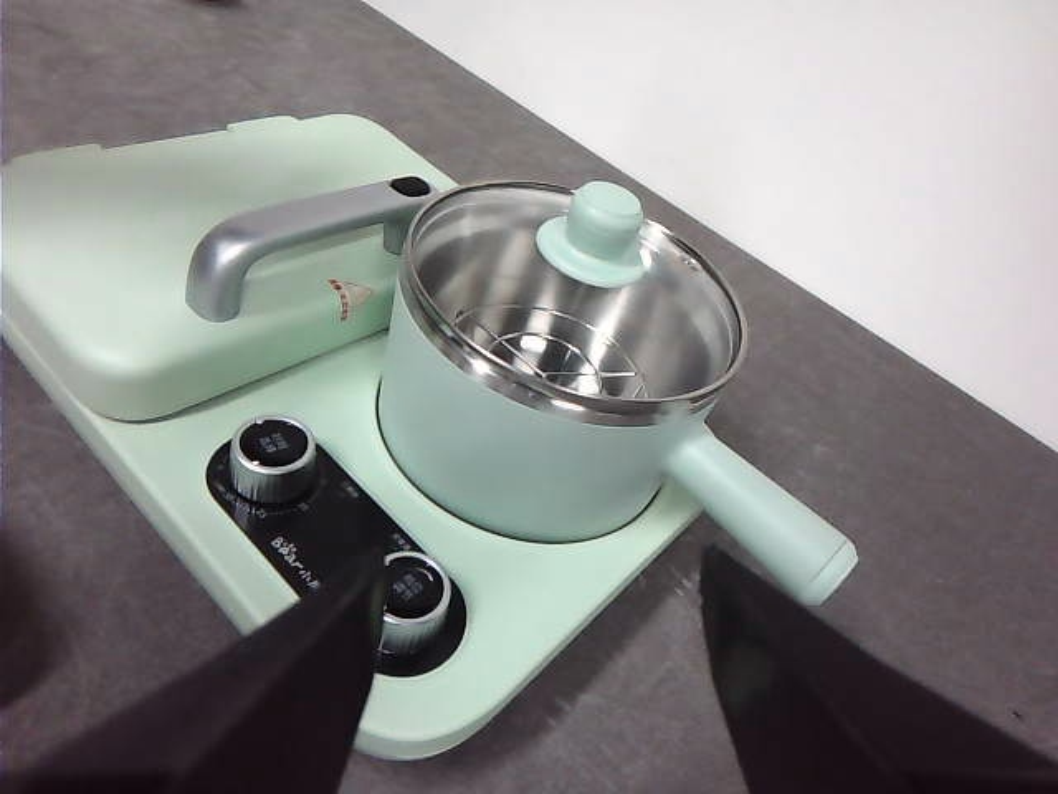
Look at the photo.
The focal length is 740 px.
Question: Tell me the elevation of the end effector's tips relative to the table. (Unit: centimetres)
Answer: 22.3cm

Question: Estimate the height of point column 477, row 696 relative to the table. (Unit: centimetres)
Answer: 5.5cm

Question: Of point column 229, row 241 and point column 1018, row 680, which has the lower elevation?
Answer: point column 1018, row 680

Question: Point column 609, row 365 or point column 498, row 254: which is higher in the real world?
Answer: point column 498, row 254

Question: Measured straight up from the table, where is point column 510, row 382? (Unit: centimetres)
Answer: 14.2cm

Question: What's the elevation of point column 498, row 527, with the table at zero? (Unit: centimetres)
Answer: 6.0cm

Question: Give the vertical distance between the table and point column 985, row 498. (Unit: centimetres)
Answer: 0.0cm

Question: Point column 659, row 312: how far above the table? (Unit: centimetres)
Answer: 12.2cm

